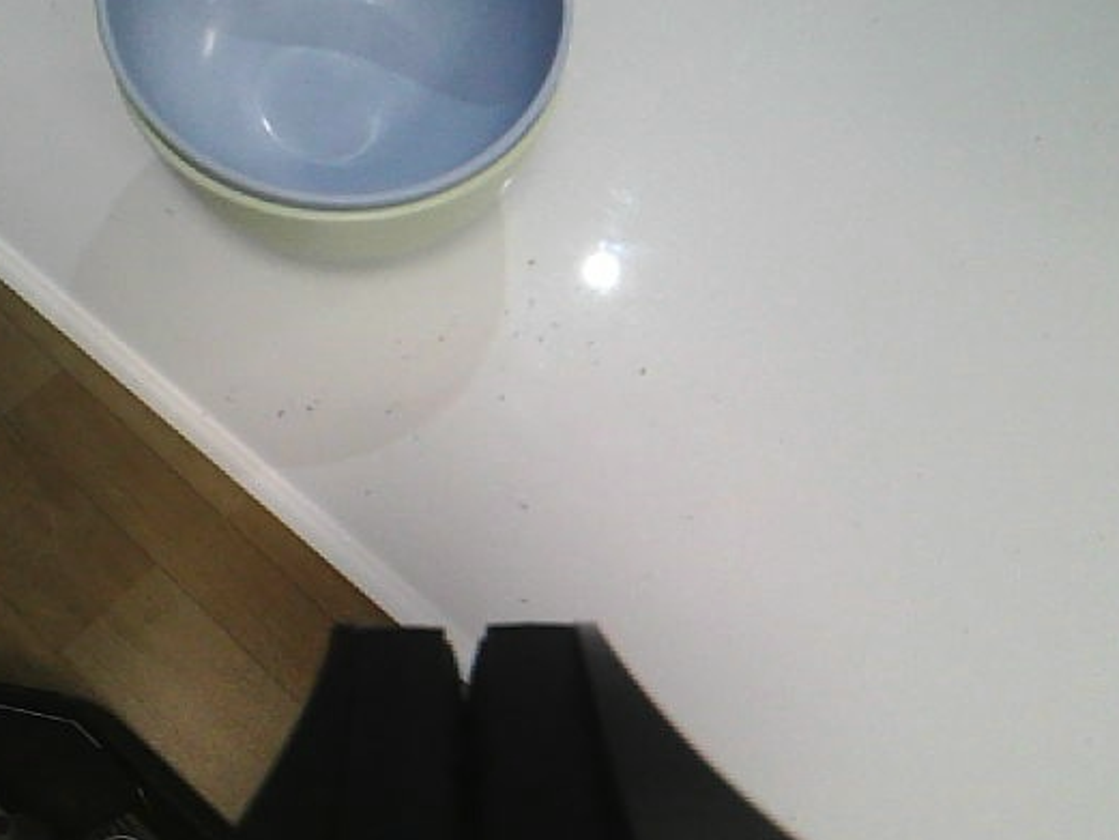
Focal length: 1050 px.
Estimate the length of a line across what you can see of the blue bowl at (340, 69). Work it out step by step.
Real span ≈ 12.3 cm
Opposite edges: (114, 69), (559, 69)
Span in pixels = 559 - 114 = 445 px
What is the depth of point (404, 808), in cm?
8.2
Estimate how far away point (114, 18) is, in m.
0.296
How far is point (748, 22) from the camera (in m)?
0.400
